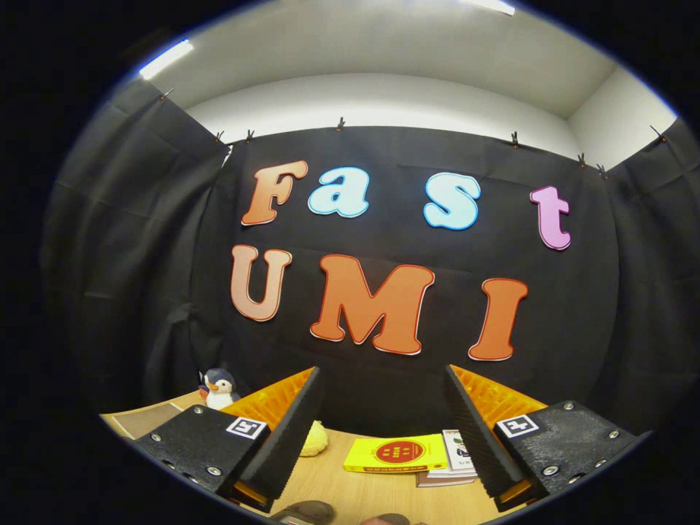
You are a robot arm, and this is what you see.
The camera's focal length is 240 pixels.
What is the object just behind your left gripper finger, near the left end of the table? It is a toy penguin.
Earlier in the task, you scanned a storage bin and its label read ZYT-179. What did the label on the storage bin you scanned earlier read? ZYT-179
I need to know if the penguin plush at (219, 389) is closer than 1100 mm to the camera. yep
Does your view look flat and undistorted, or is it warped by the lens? Warped, with strong fisheye distortion
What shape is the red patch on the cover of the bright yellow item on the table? Roughly oval
